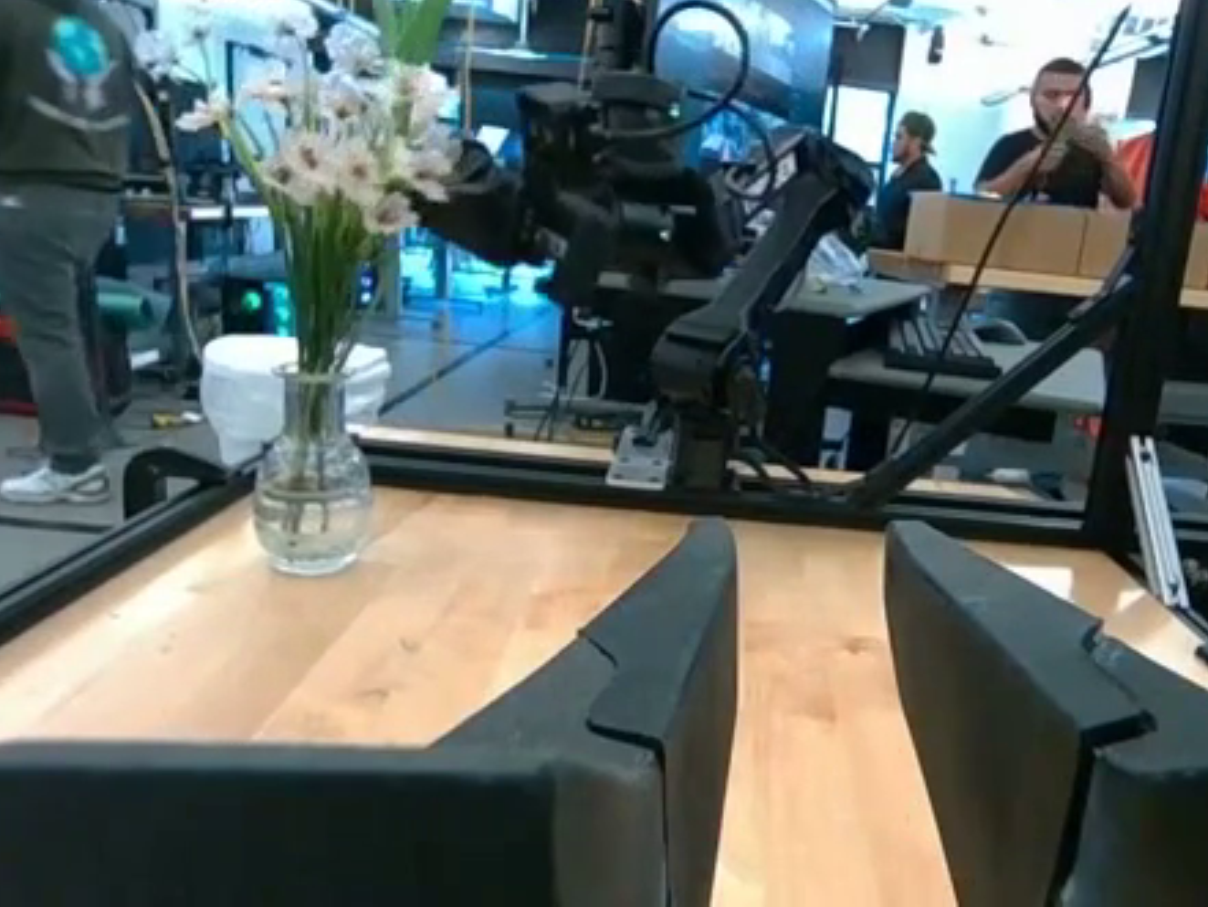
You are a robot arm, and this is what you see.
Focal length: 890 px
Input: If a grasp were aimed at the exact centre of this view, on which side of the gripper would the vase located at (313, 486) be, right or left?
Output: left
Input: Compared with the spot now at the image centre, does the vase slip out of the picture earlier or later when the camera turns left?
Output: later
